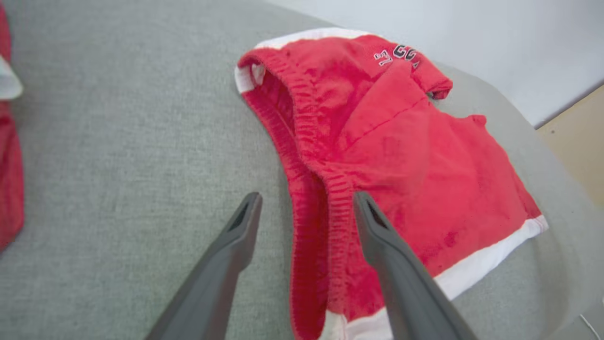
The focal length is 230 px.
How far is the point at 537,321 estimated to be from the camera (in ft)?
0.558

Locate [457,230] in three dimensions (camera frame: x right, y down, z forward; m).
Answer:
(0.115, 0.048, 0.168)

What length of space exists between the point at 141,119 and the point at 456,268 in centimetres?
22.2

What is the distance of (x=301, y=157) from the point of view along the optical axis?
0.131 meters

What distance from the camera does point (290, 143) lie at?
0.500 feet

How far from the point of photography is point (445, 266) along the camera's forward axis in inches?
5.92

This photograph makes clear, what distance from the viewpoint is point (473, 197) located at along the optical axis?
0.193 metres

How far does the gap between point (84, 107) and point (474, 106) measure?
0.439m

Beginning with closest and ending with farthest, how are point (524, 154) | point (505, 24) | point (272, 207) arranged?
point (272, 207) → point (524, 154) → point (505, 24)

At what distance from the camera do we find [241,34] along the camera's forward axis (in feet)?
0.704

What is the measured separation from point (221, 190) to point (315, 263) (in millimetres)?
64

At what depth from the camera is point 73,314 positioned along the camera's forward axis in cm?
8.3

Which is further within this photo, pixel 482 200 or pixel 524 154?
pixel 524 154

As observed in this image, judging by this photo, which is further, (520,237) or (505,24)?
(505,24)

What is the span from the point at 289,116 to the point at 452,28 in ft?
2.325

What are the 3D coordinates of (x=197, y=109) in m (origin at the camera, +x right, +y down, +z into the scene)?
(-0.066, -0.036, 0.149)

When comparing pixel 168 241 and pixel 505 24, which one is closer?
pixel 168 241

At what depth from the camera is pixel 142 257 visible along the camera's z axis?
100 millimetres

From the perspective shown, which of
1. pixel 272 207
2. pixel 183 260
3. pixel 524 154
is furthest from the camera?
pixel 524 154

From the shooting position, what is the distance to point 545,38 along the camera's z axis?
0.697m

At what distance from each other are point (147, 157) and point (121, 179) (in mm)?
16

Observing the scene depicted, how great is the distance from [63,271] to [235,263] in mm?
76

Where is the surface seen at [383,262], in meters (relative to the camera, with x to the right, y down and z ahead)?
(0.026, 0.031, 0.072)
